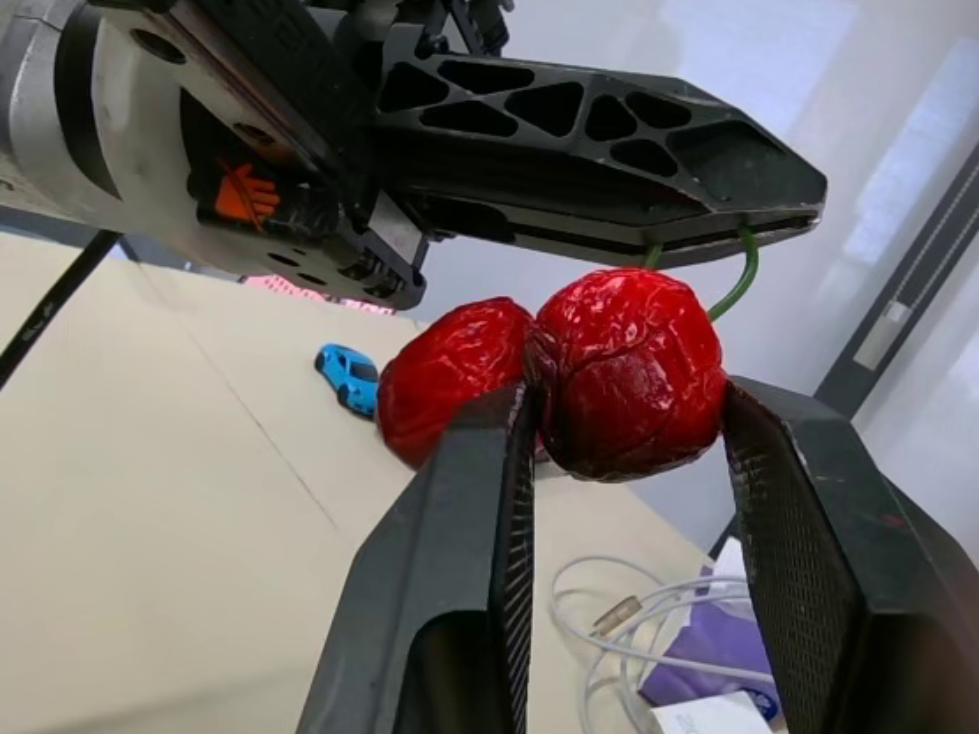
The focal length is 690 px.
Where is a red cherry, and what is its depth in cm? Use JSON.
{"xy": [625, 348], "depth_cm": 9.3}
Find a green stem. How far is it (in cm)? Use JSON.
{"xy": [750, 239], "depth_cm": 10.8}
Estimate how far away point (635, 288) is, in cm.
9.7
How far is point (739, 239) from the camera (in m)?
0.11
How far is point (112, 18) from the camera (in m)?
0.09
